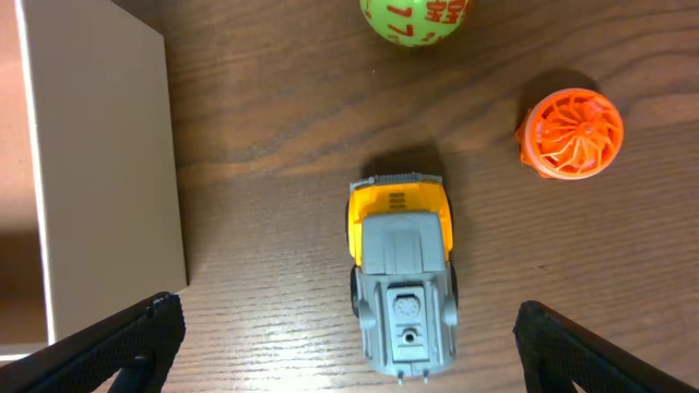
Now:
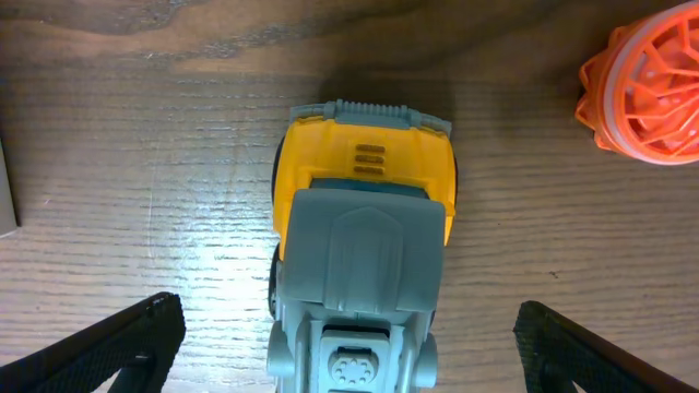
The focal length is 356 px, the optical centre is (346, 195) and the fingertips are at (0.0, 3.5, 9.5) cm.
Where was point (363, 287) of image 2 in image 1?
[403, 261]
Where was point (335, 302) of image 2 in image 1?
[391, 271]
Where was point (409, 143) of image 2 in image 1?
[417, 189]
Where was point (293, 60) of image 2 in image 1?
[345, 159]
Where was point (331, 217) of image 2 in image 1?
[381, 228]
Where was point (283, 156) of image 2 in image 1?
[350, 207]
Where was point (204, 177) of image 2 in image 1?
[299, 236]
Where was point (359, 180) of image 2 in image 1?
[393, 211]
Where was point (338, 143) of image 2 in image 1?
[379, 195]
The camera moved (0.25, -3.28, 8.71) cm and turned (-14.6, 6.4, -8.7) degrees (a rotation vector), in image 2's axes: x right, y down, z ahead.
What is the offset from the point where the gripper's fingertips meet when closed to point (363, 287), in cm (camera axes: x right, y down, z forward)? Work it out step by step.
Same point in image 1: (403, 261)
Lens distortion: small
Corrected for the turn = (403, 261) rotated by (14.6, -6.4, 8.7) degrees = (359, 174)
Parallax in y = 174 - 287 = -113 px
Pixels from centre = 174 - 195 = -21 px
Depth = (focal length * move down - pixels from centre * move ahead) / parallax = (356 * (-3.28) - (-21) * 8.71) / (-113) = (-1167.68 - (-182.91)) / (-113) = -984.77 / (-113) = 8.7 cm
Right of the camera = (x - centre x) * depth / focal length = (363 - 346) * 8.7 / 356 = 0.4 cm
Down from the camera = (y - centre y) * depth / focal length = (287 - 195) * 8.7 / 356 = 2.2 cm
From the fingertips = (right, down, depth) - fingertips = (0.4, 2.2, 8.7) - (0.0, 3.5, 9.5) = (0.4, -1.3, -0.8) cm
Is that point where the fingertips would close? maybe
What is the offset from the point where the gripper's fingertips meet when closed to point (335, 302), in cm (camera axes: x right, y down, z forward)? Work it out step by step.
Same point in image 1: (391, 271)
Lens distortion: small
Corrected for the turn = (391, 271) rotated by (14.6, -6.4, 8.7) degrees = (346, 182)
Parallax in y = 182 - 302 = -120 px
Pixels from centre = 182 - 195 = -13 px
Depth = (focal length * move down - pixels from centre * move ahead) / parallax = (356 * (-3.28) - (-13) * 8.71) / (-120) = (-1167.68 - (-113.23)) / (-120) = -1054.45 / (-120) = 8.8 cm
Right of the camera = (x - centre x) * depth / focal length = (335 - 346) * 8.8 / 356 = -0.3 cm
Down from the camera = (y - centre y) * depth / focal length = (302 - 195) * 8.8 / 356 = 2.6 cm
From the fingertips = (right, down, depth) - fingertips = (-0.3, 2.6, 8.8) - (0.0, 3.5, 9.5) = (-0.3, -0.9, -0.7) cm
Is that point where the fingertips would close? yes
